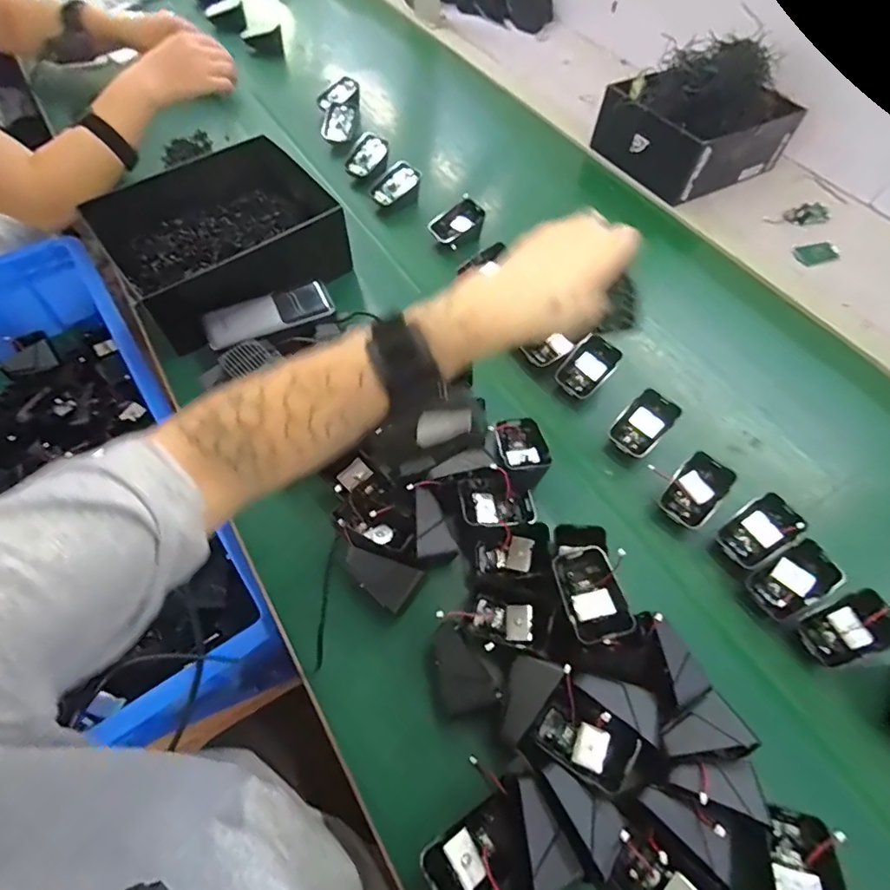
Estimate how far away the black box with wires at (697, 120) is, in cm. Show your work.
Edges: (595, 151), (771, 51)
True size ~ 29.8 cm
Apparent size = sqrt((771 - 595)**2 + (151 - 51)**2) = 202 px
Focal length ~ 510 px
Depth = focal length * true size / apparent size = 510 * 29.8 / 202 = 75.2 cm
